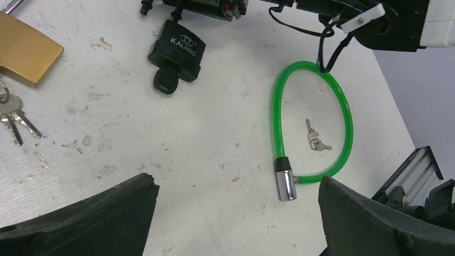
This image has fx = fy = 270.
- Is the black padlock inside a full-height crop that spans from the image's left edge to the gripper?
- yes
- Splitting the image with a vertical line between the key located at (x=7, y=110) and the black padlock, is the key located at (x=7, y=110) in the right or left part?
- left
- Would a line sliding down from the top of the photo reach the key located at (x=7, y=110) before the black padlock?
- no
